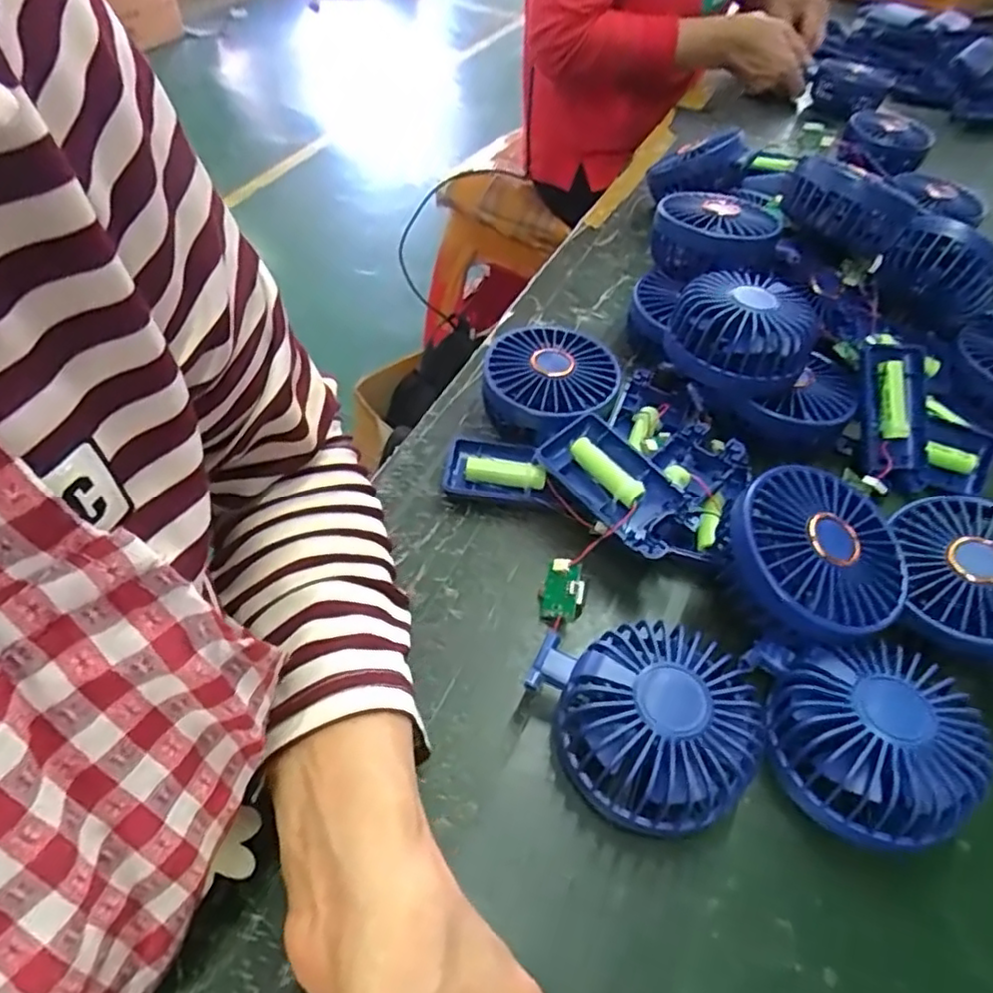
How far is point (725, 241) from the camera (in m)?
0.458
